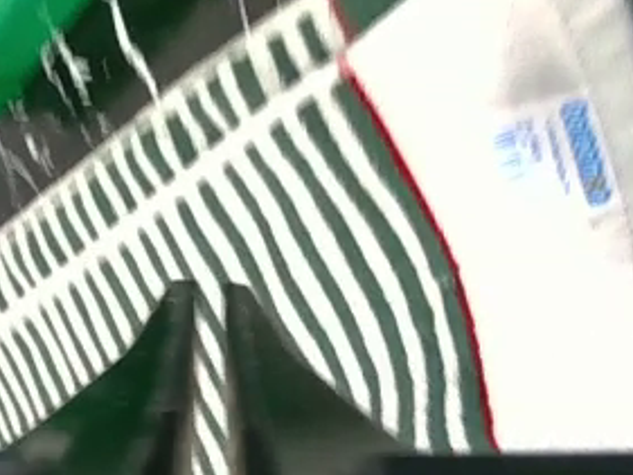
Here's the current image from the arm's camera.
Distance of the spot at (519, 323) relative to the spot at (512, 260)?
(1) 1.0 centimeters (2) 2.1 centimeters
(2) 2.1 centimeters
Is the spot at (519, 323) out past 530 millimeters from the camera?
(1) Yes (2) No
(2) No
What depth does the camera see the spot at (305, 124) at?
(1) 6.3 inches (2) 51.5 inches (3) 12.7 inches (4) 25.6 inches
(3) 12.7 inches
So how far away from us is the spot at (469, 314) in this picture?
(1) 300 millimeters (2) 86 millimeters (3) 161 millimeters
(1) 300 millimeters
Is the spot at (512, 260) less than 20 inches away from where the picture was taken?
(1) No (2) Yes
(2) Yes
